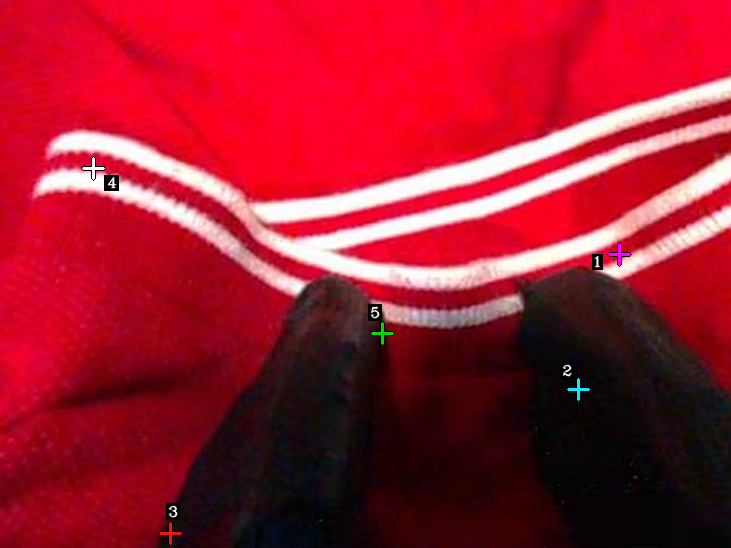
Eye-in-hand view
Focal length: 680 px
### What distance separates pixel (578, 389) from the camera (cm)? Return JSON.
{"answer_cm": 7.4}

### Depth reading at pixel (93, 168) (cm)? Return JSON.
{"answer_cm": 8.4}

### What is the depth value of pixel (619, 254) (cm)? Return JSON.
{"answer_cm": 10.1}

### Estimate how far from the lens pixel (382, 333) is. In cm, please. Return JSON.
{"answer_cm": 8.7}

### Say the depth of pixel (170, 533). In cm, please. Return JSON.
{"answer_cm": 6.1}

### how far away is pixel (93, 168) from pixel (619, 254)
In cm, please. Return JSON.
{"answer_cm": 7.5}

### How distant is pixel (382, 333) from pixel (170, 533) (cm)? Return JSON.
{"answer_cm": 3.5}

